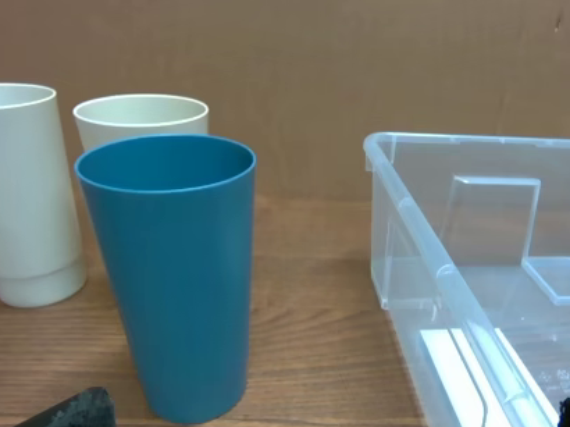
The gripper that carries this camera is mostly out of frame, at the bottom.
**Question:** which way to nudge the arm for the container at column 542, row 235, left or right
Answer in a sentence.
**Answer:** To grasp the container at column 542, row 235, the jaws have to slide right.

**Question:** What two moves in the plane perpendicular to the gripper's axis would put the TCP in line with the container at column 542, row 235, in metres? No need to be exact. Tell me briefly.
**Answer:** The gripper should go 0.21 m right and 0.11 m down.

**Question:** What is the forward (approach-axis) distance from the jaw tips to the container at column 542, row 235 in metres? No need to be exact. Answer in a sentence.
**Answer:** The forward offset of the container at column 542, row 235 from the gripper's fingertips along the tool axis is 0.35 m.

